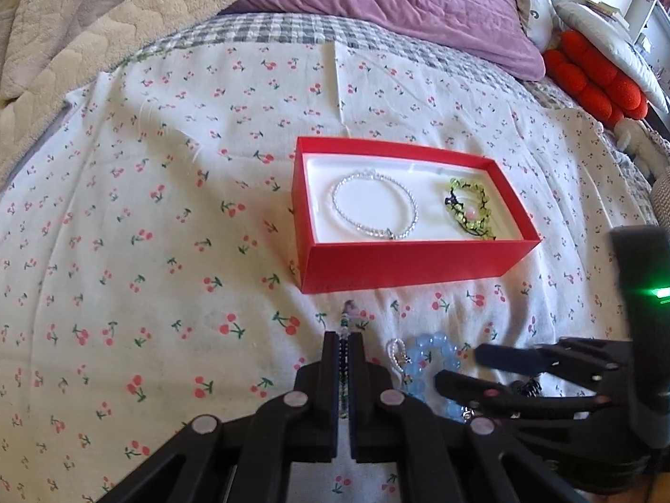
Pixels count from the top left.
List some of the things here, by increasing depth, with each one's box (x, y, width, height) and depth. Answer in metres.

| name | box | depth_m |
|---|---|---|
| red box | [291, 137, 249, 157] | 0.165 |
| blue bead bracelet | [387, 332, 78, 90] | 0.183 |
| clear bead bracelet | [332, 169, 87, 71] | 0.206 |

